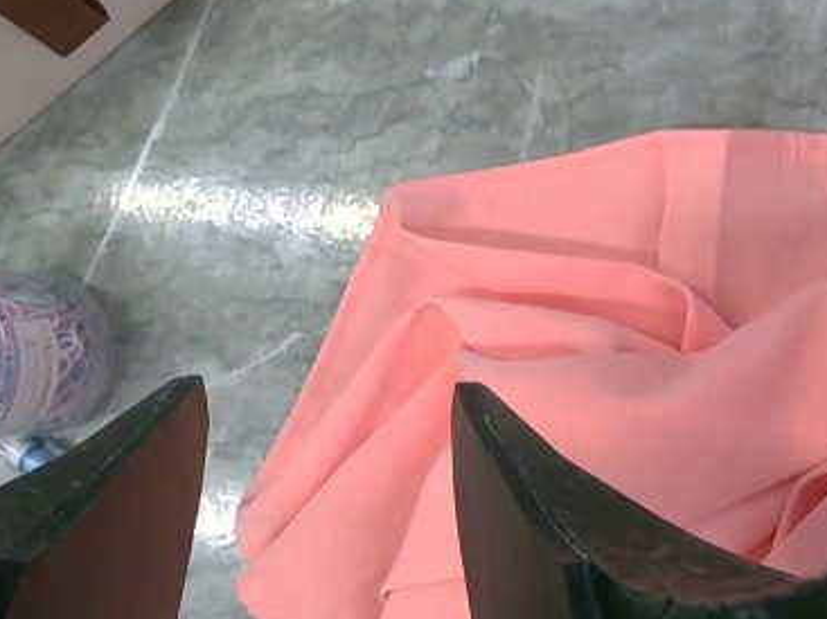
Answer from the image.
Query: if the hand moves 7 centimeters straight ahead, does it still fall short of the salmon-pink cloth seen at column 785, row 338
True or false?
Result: False
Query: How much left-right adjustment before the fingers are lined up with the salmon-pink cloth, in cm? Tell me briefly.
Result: For the salmon-pink cloth: 10.8 centimeters to the right.
